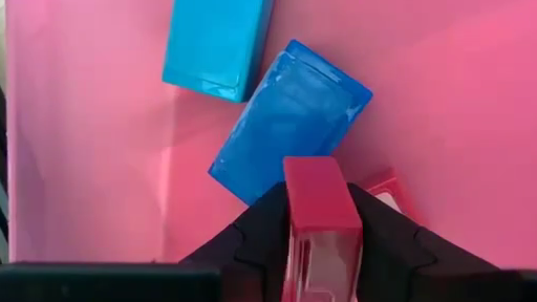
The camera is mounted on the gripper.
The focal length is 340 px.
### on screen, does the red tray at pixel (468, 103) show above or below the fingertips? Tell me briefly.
In the photo, the red tray at pixel (468, 103) is above the fingertips.

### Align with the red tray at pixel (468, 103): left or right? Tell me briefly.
Right, that's it.

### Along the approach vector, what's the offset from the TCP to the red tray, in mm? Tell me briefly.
27 millimeters along the approach axis.

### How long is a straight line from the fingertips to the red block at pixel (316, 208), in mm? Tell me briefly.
25 millimeters in a straight line.

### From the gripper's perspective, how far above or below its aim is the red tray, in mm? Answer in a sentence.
Shift 24 millimeters up to line up.

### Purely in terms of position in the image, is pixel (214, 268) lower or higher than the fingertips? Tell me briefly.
In the image, pixel (214, 268) appears lower than the fingertips.

